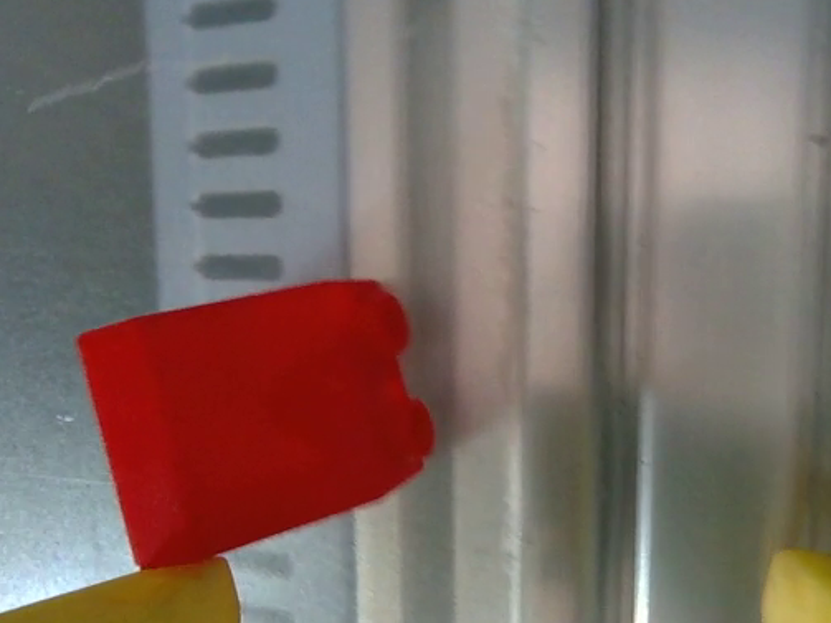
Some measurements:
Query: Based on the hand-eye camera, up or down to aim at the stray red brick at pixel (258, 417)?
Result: Up
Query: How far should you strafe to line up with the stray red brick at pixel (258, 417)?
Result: Left 32 mm
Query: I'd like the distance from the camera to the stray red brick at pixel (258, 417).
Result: 87 mm
